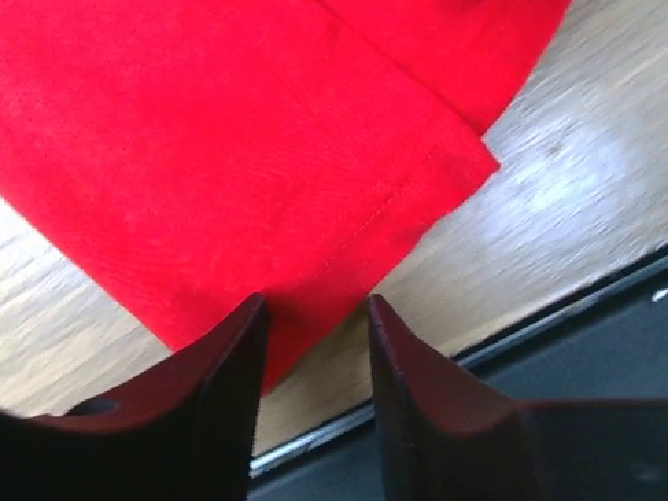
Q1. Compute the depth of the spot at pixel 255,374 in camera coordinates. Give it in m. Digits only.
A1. 0.120

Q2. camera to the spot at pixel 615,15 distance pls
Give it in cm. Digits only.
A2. 13.7

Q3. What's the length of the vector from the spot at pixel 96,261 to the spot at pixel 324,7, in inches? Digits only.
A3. 3.7

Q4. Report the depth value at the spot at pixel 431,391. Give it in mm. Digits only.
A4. 83

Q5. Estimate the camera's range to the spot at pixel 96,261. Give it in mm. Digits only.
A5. 153

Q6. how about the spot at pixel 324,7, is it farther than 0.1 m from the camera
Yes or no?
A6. yes

